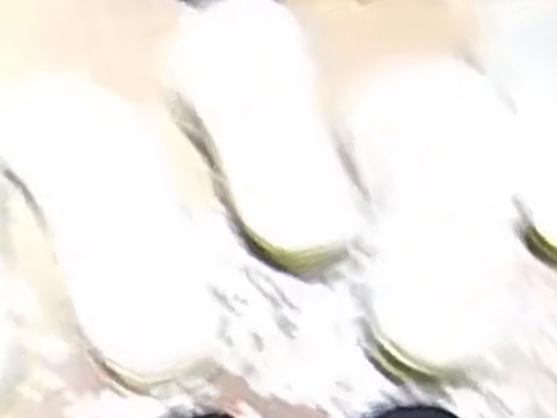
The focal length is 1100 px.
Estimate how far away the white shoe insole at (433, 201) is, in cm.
66.3
